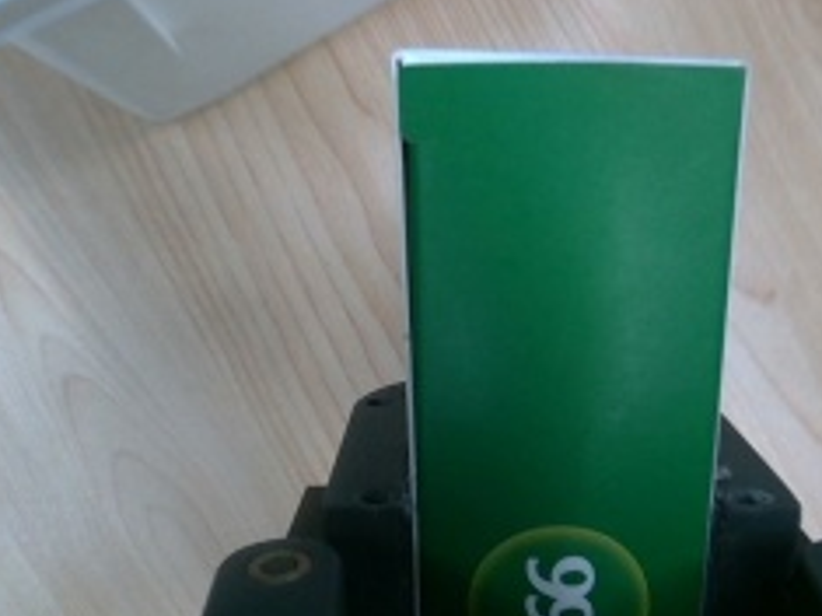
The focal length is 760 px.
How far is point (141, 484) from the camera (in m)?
0.26
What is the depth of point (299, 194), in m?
0.25
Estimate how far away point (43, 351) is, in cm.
24.9
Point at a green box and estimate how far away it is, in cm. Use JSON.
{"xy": [568, 152], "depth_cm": 6.4}
